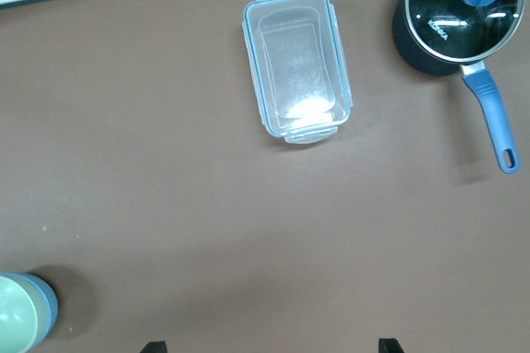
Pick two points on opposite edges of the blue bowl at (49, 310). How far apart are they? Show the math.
Physical size ≈ 12.4 cm
Opposite edges: (29, 274), (29, 350)
Apparent size = 350 − 274 = 76 px
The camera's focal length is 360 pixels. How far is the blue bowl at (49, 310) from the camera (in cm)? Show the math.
Distance = focal length × physical size ÷ apparent size = 360 × 12.4 ÷ 76 = 58.7 cm
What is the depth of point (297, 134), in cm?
55.1
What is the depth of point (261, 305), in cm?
64.4
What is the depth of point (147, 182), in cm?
62.3
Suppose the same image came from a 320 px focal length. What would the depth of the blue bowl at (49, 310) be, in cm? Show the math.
Distance = focal length × physical size ÷ apparent size = 320 × 12.4 ÷ 76 = 52.2 cm
